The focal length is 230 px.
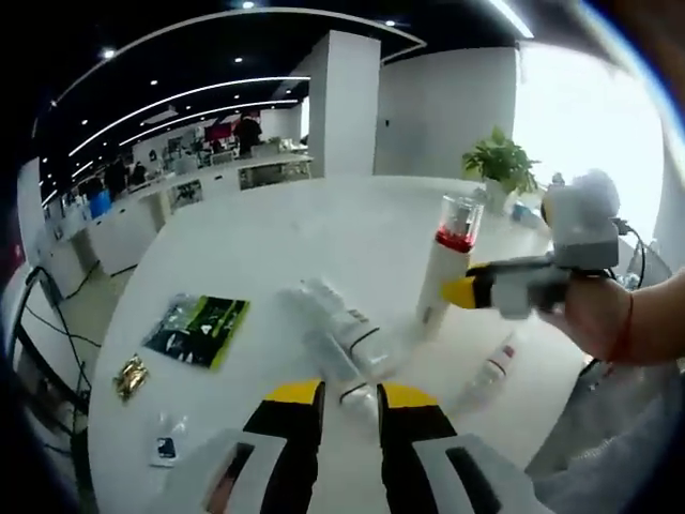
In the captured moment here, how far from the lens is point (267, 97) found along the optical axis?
3.900 m

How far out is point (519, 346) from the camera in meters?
0.216

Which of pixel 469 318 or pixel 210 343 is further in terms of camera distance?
pixel 469 318

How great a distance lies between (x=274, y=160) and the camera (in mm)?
2139

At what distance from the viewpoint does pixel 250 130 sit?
117.37 inches

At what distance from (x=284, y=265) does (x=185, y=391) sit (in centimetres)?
26.3

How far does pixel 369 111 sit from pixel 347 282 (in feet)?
9.223

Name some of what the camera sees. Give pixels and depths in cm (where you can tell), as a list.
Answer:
- potted plant (501, 166): 73.6 cm
- tall white bottle (447, 268): 20.6 cm
- white table (268, 246): 43.8 cm
- small sachet (166, 448)

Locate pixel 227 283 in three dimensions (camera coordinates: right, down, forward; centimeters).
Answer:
(-20.8, 0.7, 33.6)

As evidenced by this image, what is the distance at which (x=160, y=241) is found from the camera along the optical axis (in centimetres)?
48.3

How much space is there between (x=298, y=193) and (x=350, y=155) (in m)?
2.100

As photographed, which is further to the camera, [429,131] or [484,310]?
[429,131]

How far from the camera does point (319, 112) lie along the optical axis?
7.083 ft

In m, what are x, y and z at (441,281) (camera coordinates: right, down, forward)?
(0.090, 0.002, 0.216)

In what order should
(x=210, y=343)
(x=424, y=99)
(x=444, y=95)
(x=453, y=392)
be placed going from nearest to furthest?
1. (x=453, y=392)
2. (x=210, y=343)
3. (x=444, y=95)
4. (x=424, y=99)

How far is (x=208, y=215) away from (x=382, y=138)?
328.9 centimetres

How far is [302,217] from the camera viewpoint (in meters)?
0.572

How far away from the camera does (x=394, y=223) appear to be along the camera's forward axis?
55.5cm
